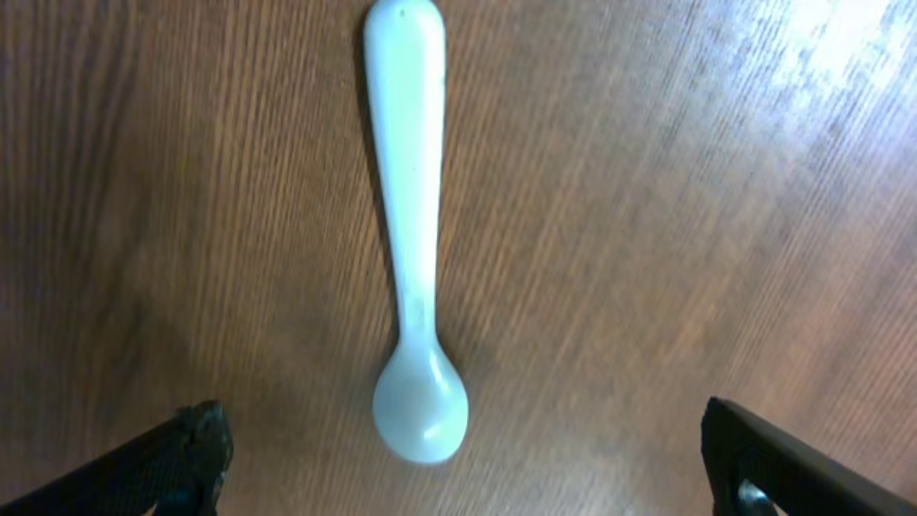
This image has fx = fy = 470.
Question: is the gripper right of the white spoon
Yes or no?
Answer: Yes

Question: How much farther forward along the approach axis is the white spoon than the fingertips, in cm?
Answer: Around 5.4 centimetres forward.

